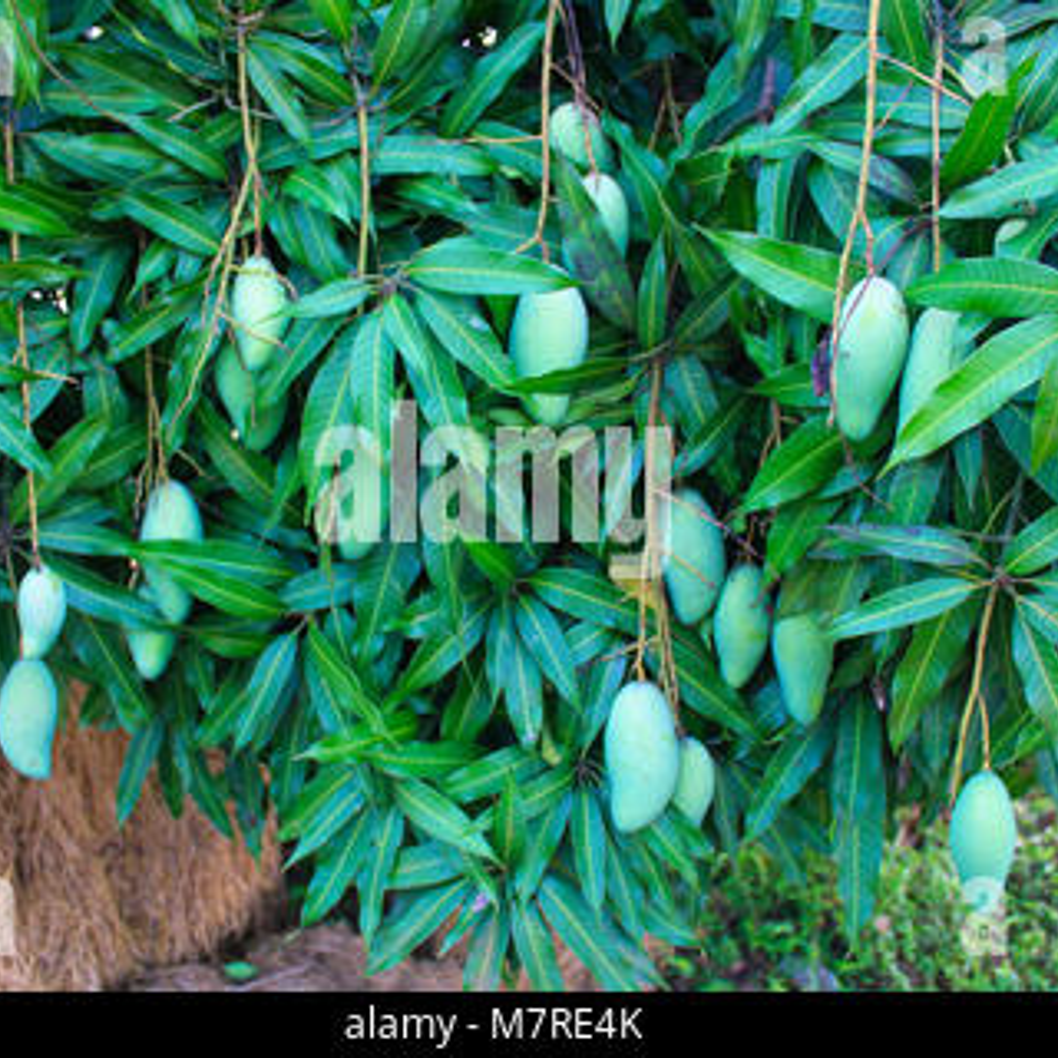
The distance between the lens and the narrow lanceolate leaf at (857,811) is 1.49 m.
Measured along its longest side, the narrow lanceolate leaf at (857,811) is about 0.19 m.
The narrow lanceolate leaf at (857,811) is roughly 0.04 m across.
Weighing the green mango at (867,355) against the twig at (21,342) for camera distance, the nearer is the green mango.
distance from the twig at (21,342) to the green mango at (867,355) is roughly 0.65 m
